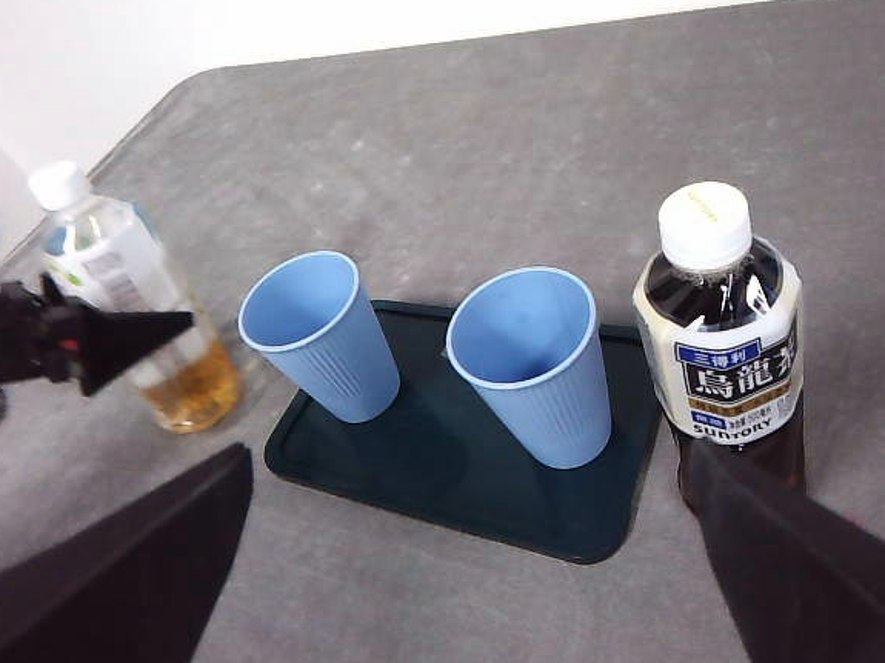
From the viewpoint of this photo, the cups are 414 mm away.
To center on the tray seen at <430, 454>, the arm must translate left.
From the fingertips, the distance to the tea bottle comes to 439 mm.
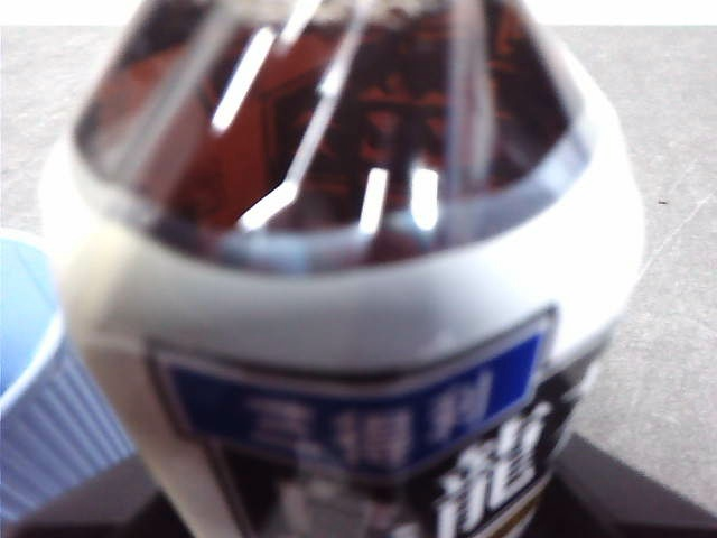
From the viewpoint of this photo, the bottle seen at <360, 279> is 112 mm away.
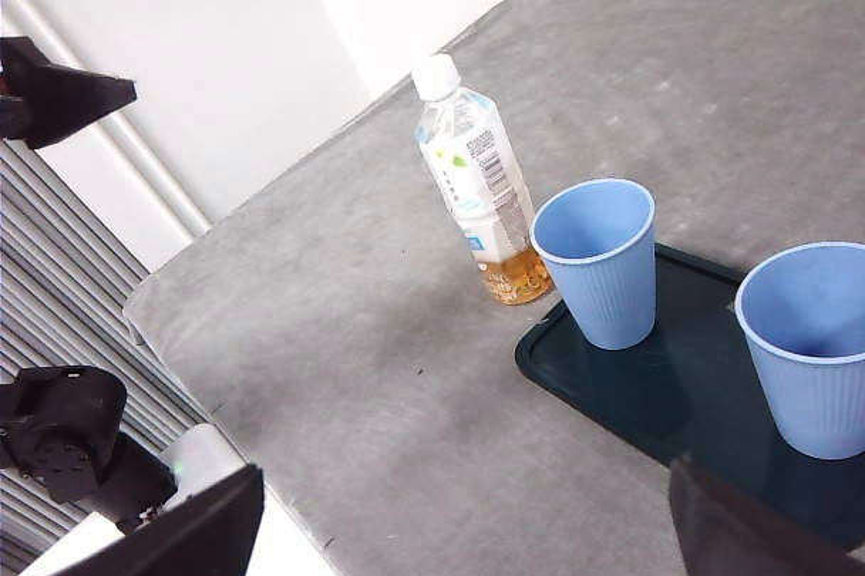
From the viewpoint of this photo, the tray seen at <669, 394> is 440 mm away.
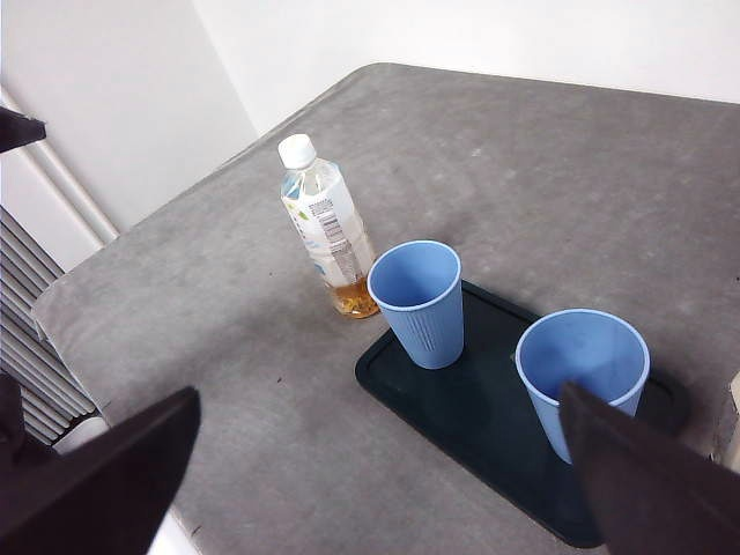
From the viewpoint of this photo, the pale bottle is 486 mm away.
